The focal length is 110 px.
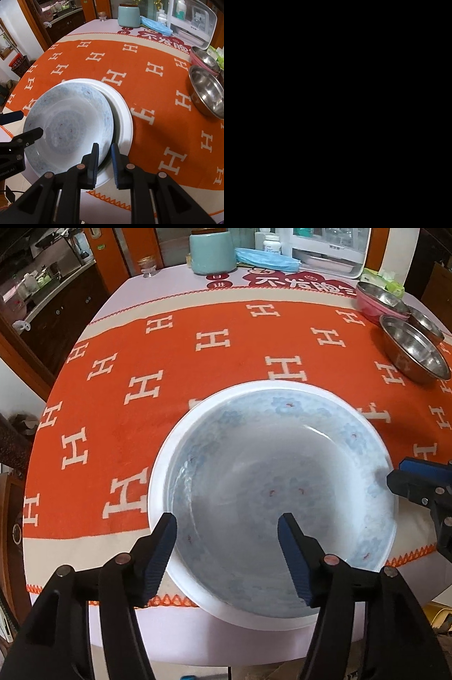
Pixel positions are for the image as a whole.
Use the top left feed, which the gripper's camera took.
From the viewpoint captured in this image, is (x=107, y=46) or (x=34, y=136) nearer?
(x=34, y=136)

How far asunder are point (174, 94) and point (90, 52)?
0.273 m

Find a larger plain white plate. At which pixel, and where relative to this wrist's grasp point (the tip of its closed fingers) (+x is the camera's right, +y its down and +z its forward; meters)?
[121, 113], offset (0.024, -0.042, 0.049)

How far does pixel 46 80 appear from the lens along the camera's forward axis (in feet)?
0.847

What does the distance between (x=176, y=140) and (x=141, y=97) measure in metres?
0.112

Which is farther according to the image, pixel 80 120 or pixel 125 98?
pixel 125 98

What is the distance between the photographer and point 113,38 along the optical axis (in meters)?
0.334

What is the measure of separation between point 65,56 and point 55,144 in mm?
296

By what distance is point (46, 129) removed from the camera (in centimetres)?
17.5

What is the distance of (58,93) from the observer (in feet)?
0.640

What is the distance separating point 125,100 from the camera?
0.686ft

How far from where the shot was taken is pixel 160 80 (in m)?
0.230

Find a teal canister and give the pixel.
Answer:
[128,15]

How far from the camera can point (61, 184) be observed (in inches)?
2.19

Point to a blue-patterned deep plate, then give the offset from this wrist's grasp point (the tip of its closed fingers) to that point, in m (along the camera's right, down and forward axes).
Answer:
[69, 124], offset (-0.068, -0.023, 0.051)

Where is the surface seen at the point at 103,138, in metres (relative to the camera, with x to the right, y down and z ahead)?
(-0.013, 0.040, 0.156)

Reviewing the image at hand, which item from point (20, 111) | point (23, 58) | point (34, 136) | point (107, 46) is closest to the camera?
point (34, 136)

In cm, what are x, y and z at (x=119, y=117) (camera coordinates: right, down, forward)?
(1.2, 1.0, 17.4)

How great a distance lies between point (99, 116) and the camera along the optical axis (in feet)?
0.565

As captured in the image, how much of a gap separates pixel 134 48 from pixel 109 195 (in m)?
0.393
